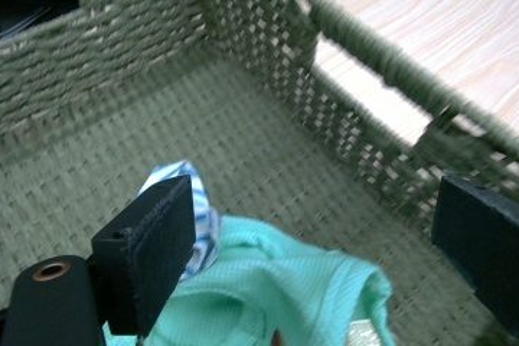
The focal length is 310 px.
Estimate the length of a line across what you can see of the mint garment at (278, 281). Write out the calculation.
Actual span ≈ 10.7 cm
Edge pixels: (186, 281), (387, 281)
Span in pixels = 387 − 186 = 201 px
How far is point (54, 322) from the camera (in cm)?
4.9
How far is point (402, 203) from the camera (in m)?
0.21
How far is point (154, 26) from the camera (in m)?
0.27
